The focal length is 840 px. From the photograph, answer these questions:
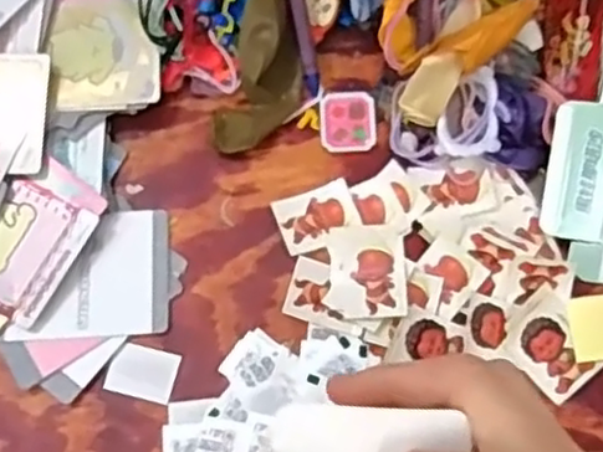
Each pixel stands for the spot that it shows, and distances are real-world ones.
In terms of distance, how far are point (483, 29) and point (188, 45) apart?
14.8 cm

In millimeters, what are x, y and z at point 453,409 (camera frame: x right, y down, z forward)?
(49, 59, 270)

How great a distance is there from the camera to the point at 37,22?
0.436m

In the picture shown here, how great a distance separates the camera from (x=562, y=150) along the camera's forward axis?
39.2cm

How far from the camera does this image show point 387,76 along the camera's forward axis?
434mm

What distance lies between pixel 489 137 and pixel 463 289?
74 mm

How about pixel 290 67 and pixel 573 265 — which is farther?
pixel 290 67

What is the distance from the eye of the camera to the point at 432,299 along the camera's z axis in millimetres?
400

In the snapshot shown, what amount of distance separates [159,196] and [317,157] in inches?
3.25

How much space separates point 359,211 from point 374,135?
0.043 metres

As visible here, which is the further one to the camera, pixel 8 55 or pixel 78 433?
pixel 8 55

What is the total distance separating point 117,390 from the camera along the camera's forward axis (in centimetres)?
39.3

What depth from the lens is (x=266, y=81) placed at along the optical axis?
0.434 m

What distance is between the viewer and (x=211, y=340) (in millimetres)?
400

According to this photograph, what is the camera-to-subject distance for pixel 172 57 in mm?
429

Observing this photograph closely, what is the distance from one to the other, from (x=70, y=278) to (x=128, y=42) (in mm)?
125

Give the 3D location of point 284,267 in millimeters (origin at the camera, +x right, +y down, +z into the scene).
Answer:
(-9, 20, 409)

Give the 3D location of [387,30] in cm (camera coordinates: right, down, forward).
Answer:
(4.2, -9.6, 40.9)

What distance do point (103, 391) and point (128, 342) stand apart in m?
0.026

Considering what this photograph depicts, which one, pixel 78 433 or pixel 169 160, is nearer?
pixel 78 433

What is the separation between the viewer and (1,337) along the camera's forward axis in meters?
0.399
